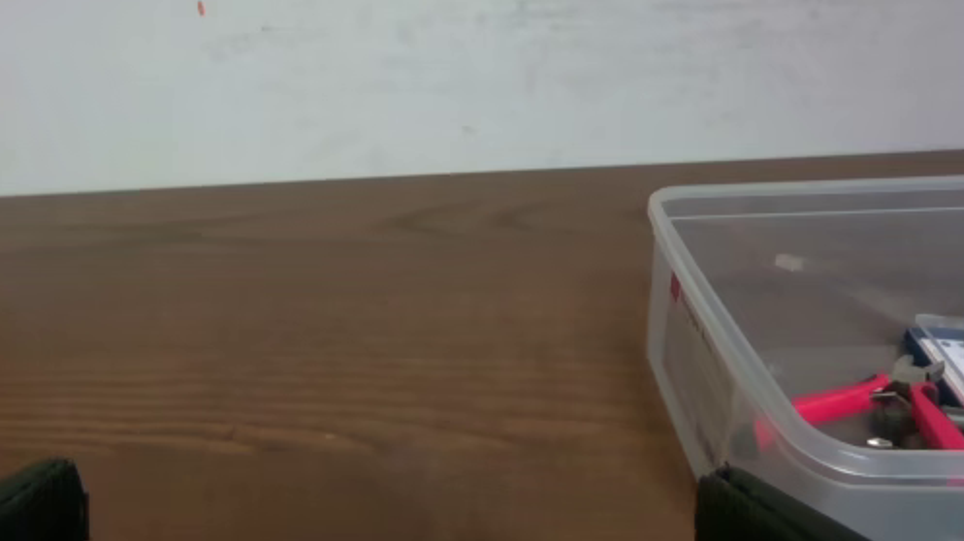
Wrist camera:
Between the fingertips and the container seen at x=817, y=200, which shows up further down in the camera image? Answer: the fingertips
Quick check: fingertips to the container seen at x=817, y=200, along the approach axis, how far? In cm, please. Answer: 22.9
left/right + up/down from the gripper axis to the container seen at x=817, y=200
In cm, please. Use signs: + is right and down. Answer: +21.5, +3.3
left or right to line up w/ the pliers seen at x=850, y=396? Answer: right
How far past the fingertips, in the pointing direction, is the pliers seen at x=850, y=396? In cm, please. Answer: 17.4
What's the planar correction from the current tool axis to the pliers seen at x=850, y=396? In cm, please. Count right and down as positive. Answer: +22.1, +11.3
